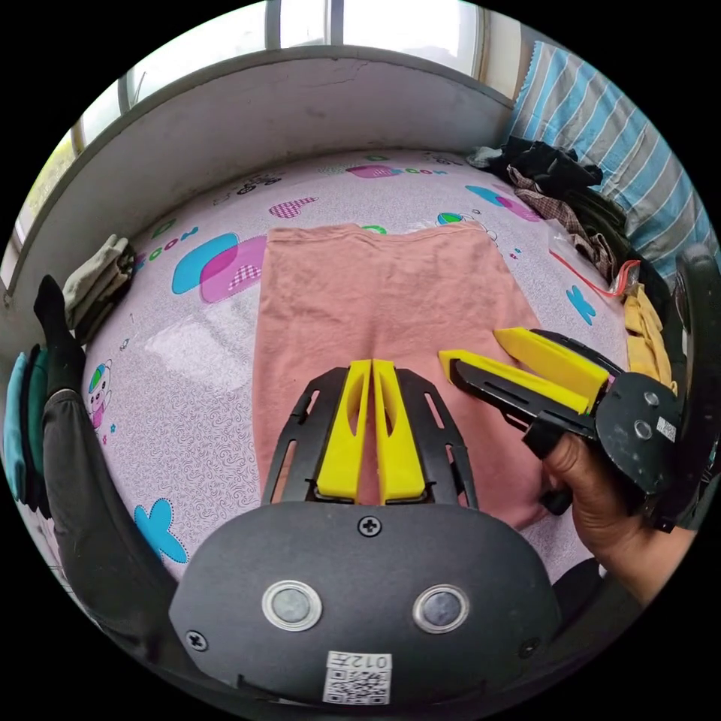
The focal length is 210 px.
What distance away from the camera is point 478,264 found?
22.4 cm

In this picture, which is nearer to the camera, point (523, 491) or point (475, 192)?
point (523, 491)

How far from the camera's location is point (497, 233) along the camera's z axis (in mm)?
280

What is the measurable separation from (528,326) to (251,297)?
0.307 meters

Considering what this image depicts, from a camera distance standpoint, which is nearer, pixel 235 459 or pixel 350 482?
pixel 350 482

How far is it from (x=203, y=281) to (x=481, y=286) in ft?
1.162

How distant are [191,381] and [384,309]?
0.671ft

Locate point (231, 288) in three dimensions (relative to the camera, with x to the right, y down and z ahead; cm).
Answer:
(-15.8, -9.4, 21.5)

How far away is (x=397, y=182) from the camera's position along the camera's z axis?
349 mm

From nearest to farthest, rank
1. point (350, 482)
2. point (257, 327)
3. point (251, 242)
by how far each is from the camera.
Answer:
point (350, 482) → point (257, 327) → point (251, 242)

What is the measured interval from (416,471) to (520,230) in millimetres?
483

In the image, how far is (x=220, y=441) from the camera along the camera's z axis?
14.8 centimetres

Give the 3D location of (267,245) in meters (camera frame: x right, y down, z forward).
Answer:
(-0.121, -0.152, 0.226)

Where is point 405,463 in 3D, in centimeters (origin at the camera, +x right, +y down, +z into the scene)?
(1.5, 3.5, 7.0)

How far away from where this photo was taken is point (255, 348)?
173 millimetres

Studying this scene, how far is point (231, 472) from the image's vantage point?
0.453 feet

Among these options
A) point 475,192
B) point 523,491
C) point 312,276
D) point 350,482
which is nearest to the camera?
point 350,482

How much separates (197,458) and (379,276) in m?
0.253

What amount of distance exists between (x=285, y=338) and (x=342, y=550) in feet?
0.557

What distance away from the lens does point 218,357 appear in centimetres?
17.9

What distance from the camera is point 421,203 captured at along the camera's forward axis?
305 millimetres

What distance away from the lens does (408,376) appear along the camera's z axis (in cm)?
10.9

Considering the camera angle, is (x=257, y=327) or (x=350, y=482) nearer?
(x=350, y=482)
